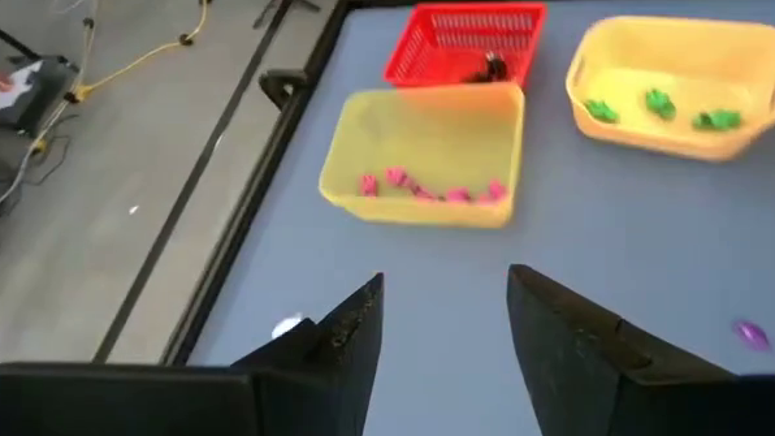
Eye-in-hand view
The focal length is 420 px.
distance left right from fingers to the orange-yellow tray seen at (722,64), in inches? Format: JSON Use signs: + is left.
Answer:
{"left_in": -10.8}
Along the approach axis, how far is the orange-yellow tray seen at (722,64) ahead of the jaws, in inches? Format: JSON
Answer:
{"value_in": 11.7}
